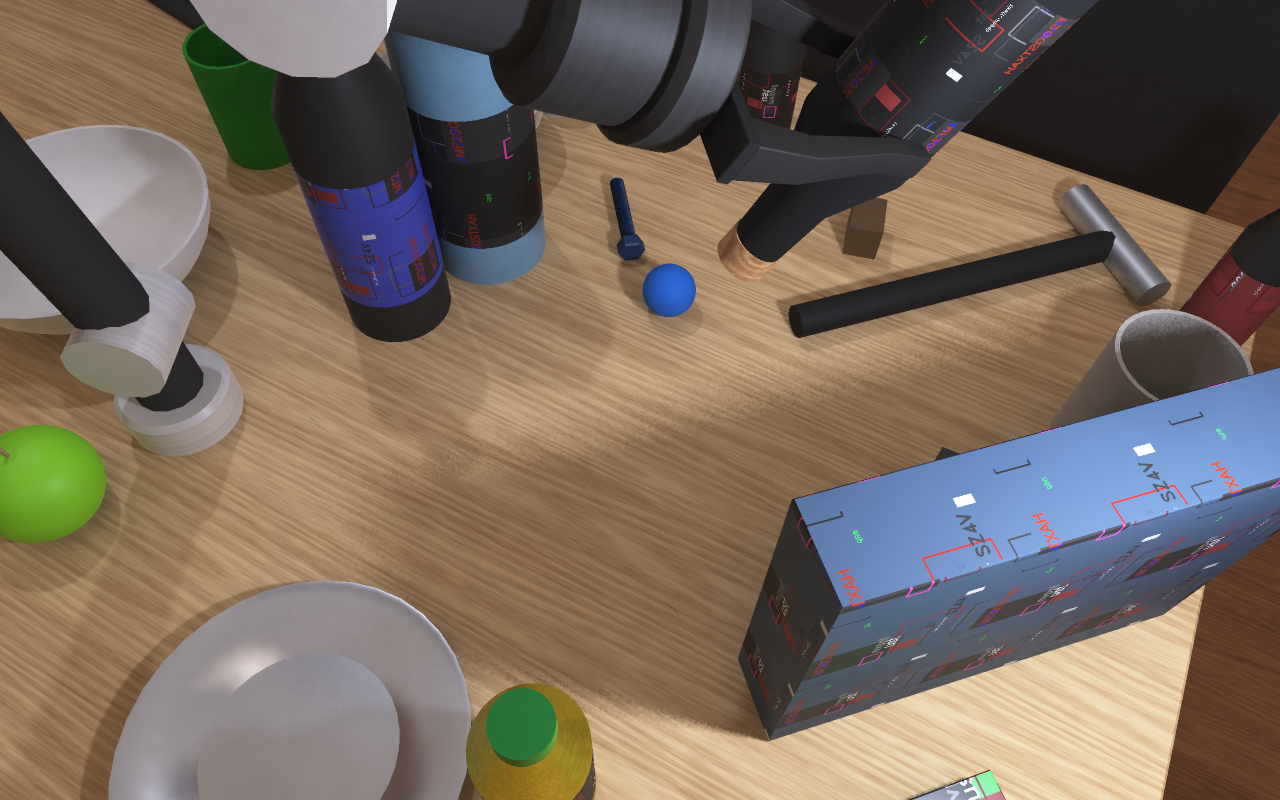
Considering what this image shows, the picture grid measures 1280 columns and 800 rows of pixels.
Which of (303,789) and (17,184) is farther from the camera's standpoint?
(303,789)

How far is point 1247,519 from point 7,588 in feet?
2.253

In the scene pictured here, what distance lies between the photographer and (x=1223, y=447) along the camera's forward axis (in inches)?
15.26

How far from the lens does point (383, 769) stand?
498 mm

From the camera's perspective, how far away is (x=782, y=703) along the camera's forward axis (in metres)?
0.462

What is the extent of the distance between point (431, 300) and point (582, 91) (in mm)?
377

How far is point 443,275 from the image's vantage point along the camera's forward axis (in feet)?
2.166

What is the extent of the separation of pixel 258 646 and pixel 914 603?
14.84 inches

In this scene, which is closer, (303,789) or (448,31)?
(448,31)

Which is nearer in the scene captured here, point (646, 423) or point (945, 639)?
point (945, 639)

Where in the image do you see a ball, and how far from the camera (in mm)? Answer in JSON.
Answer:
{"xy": [669, 290], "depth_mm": 654}

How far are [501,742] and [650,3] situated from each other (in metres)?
0.294

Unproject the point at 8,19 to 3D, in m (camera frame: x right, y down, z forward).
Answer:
(-0.612, -0.369, 0.876)

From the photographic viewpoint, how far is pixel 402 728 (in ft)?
1.671

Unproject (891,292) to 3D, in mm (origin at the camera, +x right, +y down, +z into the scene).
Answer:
(186, -80, 670)

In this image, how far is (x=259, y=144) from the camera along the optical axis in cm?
74.4

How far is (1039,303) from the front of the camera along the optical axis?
70.0cm

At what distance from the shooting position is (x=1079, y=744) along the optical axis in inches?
20.31
